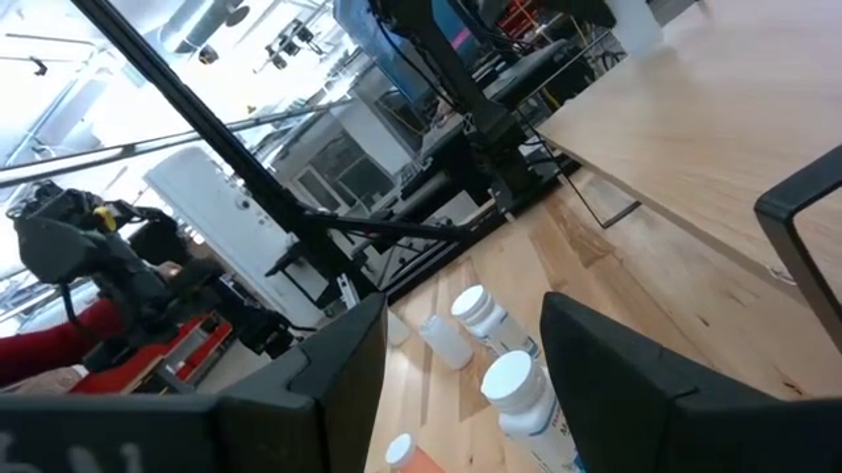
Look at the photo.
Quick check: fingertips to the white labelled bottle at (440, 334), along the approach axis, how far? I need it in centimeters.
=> 30.8 centimetres
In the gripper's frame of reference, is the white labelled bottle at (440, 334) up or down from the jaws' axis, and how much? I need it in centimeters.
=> down: 20.8 centimetres
